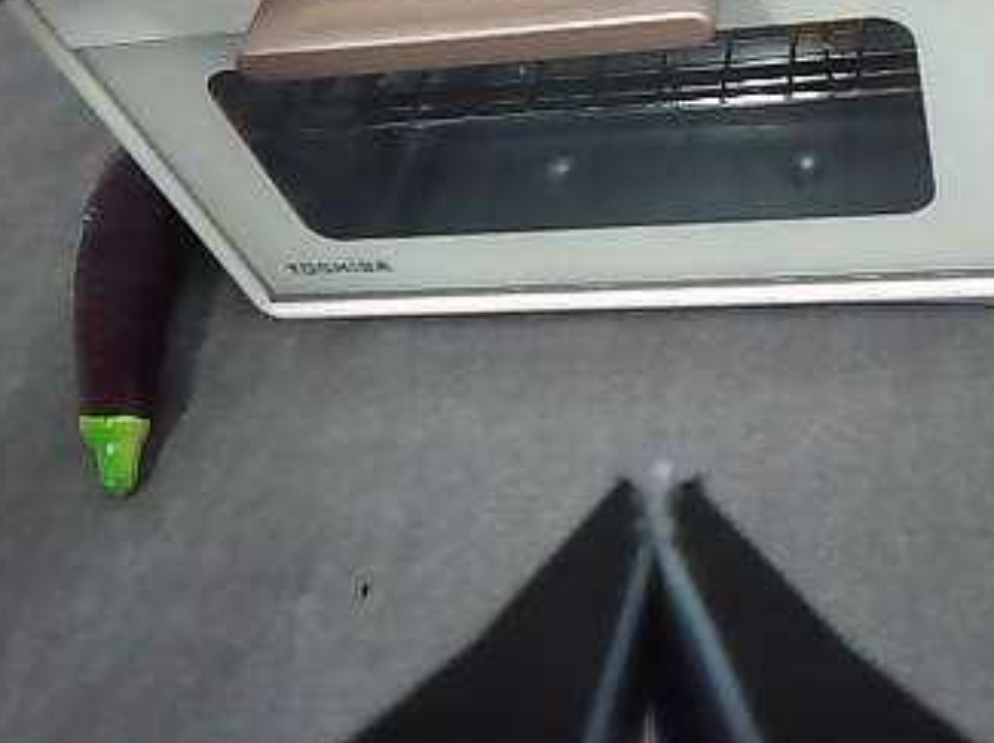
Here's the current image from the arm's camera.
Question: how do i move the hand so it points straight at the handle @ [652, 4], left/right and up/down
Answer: 0.3 cm left; 0.3 cm up

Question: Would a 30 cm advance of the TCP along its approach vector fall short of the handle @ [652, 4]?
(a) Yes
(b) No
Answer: b

